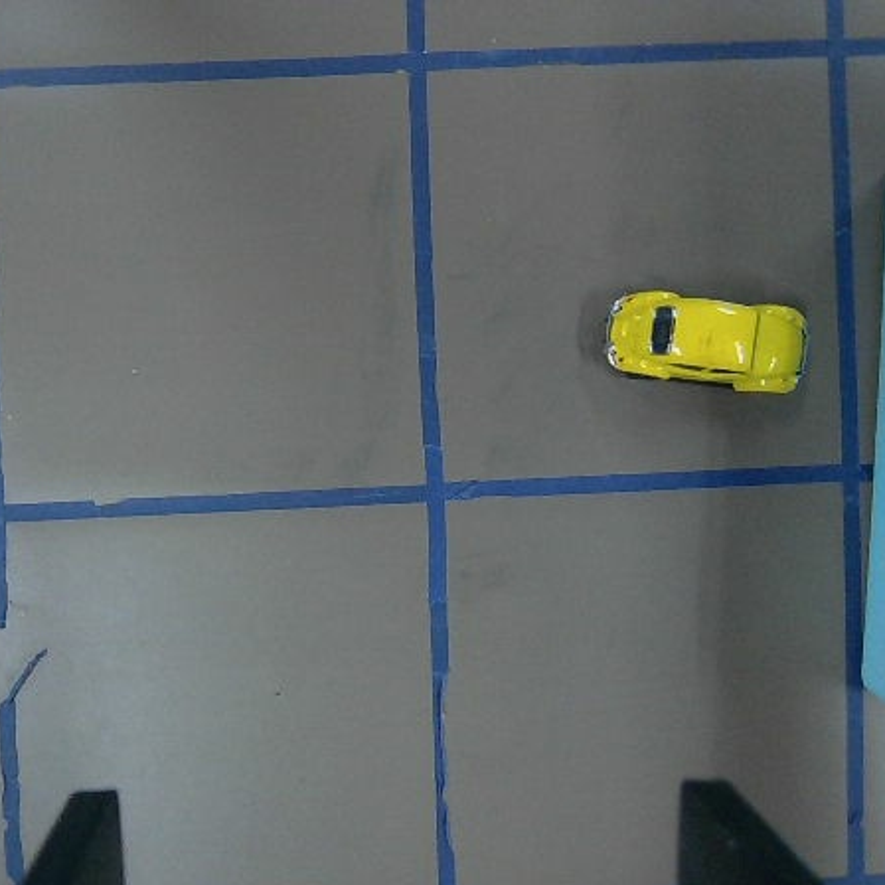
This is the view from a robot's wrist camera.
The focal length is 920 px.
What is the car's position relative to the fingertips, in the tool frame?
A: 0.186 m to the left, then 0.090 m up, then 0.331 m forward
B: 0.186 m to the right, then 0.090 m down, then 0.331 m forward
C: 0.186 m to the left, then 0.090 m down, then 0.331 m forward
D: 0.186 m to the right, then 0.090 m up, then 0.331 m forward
D
